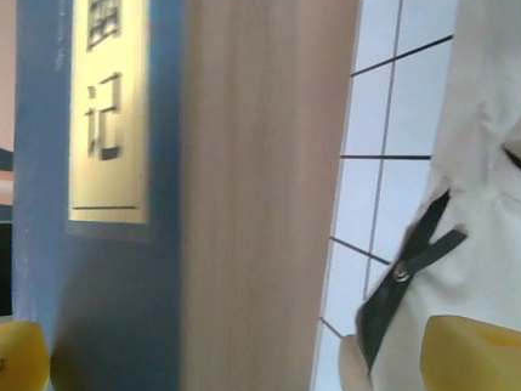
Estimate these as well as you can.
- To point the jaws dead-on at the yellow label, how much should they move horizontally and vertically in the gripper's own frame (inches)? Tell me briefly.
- Shift it 0.8 inches to the left and 1.9 inches up.
